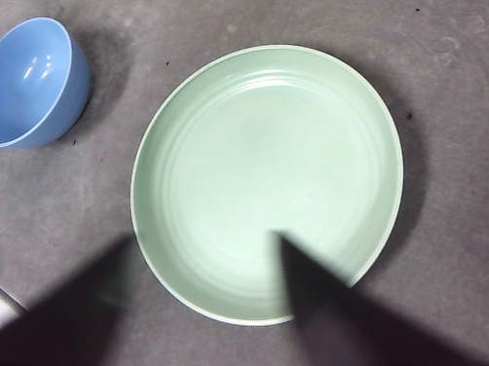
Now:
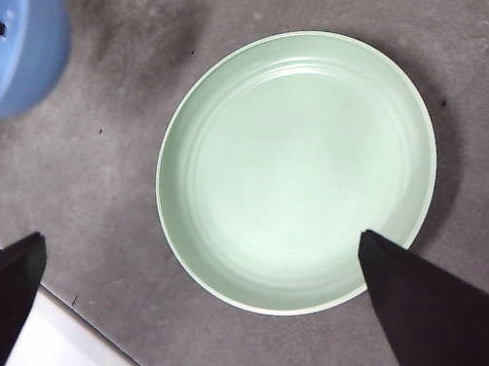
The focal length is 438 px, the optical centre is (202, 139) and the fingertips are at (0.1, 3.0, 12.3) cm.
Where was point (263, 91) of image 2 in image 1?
[237, 102]
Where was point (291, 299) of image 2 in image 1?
[265, 308]
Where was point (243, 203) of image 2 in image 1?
[216, 213]
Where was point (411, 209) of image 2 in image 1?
[380, 217]
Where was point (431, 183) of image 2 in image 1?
[398, 193]
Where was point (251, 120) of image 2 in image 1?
[226, 130]
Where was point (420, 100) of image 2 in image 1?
[387, 113]
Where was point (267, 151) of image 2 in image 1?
[240, 161]
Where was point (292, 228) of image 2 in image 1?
[265, 237]
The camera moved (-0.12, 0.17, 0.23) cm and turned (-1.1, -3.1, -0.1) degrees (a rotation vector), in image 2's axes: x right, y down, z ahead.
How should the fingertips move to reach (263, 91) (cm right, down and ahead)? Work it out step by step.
Same point in image 1: (237, 102)
Lens distortion: small
Without the rotation = (237, 102) rotated by (1.1, 3.1, 0.1) degrees = (261, 93)
Parallax in x = 261 - 263 = -2 px, too small to triangulate
Depth ≈ 35.1 cm
Right of the camera = (x - centre x) * depth / focal length = (263 - 202) * 35.1 / 438 = 4.9 cm
Down from the camera = (y - centre y) * depth / focal length = (91 - 139) * 35.1 / 438 = -3.8 cm
From the fingertips = (right, down, depth) - fingertips = (4.9, -3.8, 35.1) - (0.1, 3.0, 12.3) = (4.8, -6.8, 22.8) cm
Between the fingers? no
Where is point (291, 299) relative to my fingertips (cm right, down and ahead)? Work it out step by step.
Same point in image 1: (265, 308)
Lens distortion: small
Without the rotation = (265, 308) rotated by (1.1, 3.1, 0.1) degrees = (289, 300)
Parallax in x = 289 - 291 = -2 px, too small to triangulate
Depth ≈ 27.9 cm
Right of the camera = (x - centre x) * depth / focal length = (291 - 202) * 27.9 / 438 = 5.7 cm
Down from the camera = (y - centre y) * depth / focal length = (299 - 139) * 27.9 / 438 = 10.2 cm
From the fingertips = (right, down, depth) - fingertips = (5.7, 10.2, 27.9) - (0.1, 3.0, 12.3) = (5.6, 7.2, 15.6) cm
Between the fingers? no
